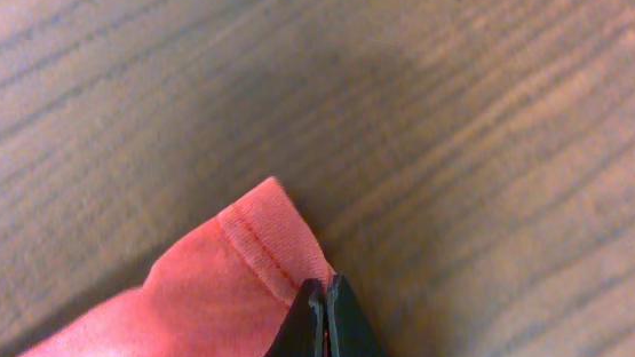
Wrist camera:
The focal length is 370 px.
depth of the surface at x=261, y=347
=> 10.4 cm
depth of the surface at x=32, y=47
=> 12.2 cm
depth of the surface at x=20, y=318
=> 11.3 cm
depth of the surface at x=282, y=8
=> 11.3 cm
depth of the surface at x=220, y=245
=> 10.6 cm
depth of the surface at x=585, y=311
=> 9.5 cm
